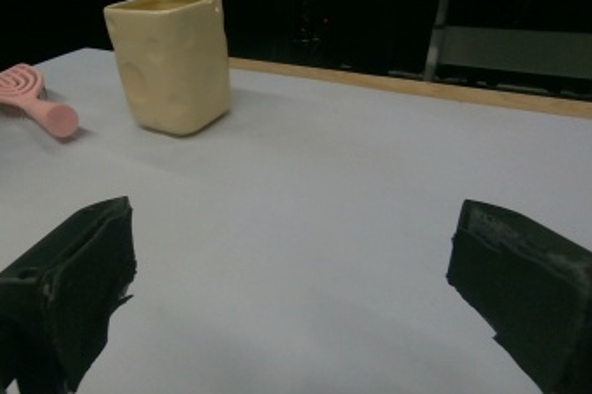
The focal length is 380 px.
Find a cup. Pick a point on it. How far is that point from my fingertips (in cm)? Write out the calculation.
Where the fingertips would meet: pixel (282, 219), depth ≈ 11.2 cm
Cup: pixel (169, 63), depth ≈ 30.8 cm
Forward = object depth − fingertip depth = 30.8 − 11.2 = 19.6 cm
Right of the fingertips ≈ -7.7 cm
Down from the fingertips ≈ -11.6 cm
Straight-line distance = √(forward² + right² + down²) = √(19.6² + (-7.7)² + (-11.6)²) = 24.0 cm
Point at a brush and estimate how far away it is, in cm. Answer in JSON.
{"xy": [23, 94], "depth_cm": 40.7}
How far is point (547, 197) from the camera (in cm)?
24.9
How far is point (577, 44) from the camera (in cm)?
129.2
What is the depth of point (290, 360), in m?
0.172
